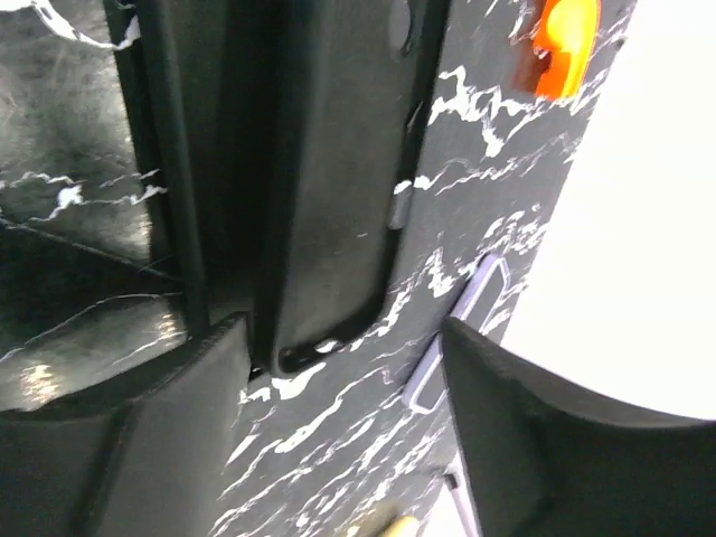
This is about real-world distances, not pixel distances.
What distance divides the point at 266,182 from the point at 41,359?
3.27 inches

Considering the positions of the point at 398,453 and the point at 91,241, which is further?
the point at 398,453

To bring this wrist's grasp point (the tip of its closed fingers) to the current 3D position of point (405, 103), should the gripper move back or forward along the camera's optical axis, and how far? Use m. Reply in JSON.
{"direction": "forward", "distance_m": 0.041}

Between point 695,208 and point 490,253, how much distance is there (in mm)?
232

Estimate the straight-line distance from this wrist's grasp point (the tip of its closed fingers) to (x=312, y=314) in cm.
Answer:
4.9

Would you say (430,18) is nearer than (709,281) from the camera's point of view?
Yes

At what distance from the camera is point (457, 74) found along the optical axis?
218mm

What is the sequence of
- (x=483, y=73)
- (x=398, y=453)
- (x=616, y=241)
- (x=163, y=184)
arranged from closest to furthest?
(x=163, y=184), (x=483, y=73), (x=398, y=453), (x=616, y=241)

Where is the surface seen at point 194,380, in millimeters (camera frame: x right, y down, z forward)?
(-33, 23, 93)

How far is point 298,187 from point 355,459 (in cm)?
27.0

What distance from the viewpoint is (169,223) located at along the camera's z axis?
0.129 metres

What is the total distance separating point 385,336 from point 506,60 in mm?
182

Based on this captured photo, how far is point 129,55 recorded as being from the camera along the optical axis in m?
0.102

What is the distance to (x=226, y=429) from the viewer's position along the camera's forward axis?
0.118 metres

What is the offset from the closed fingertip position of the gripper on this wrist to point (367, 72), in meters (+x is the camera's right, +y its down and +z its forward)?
(0.008, -0.092, 0.011)

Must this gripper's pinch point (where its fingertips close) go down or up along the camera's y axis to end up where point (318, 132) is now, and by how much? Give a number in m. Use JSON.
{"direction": "up", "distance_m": 0.066}

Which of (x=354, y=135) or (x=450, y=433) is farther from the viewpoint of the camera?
(x=450, y=433)

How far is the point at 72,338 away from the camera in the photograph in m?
0.121

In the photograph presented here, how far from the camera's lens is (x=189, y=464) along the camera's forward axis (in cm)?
9.1

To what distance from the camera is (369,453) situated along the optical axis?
0.373 m

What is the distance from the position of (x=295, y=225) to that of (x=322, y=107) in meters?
0.041

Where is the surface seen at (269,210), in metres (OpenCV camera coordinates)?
(-0.028, -0.021, 0.152)

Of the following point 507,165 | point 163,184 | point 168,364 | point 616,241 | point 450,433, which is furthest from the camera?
point 450,433

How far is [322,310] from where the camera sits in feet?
0.662

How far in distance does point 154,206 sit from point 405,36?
0.116 metres

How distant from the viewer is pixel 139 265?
0.419ft

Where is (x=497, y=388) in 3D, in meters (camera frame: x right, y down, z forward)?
(0.031, 0.024, 0.091)
